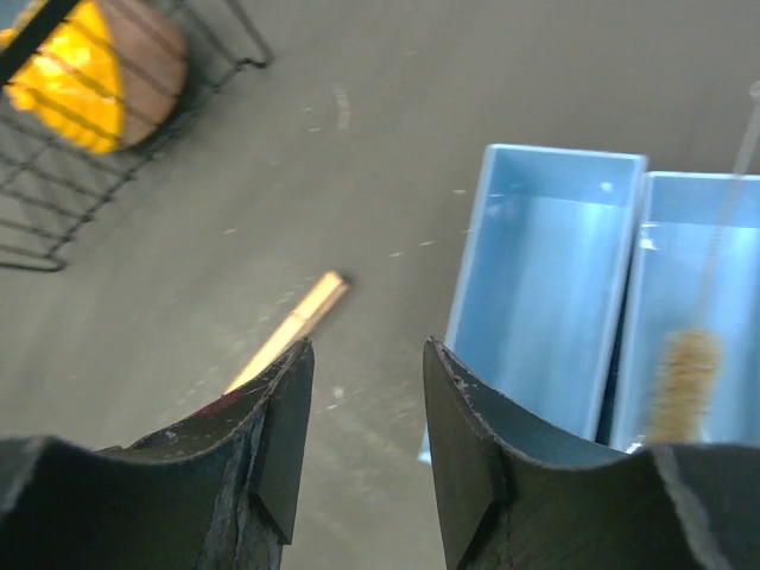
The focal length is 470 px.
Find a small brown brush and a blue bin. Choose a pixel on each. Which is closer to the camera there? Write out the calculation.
Small brown brush: pixel (690, 368), depth ≈ 22.4 cm
Blue bin: pixel (548, 252), depth ≈ 29.5 cm
Comparison: 22.4 < 29.5
Answer: small brown brush
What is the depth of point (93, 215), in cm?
43.3
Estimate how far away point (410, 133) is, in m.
0.34
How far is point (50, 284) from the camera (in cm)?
43.8
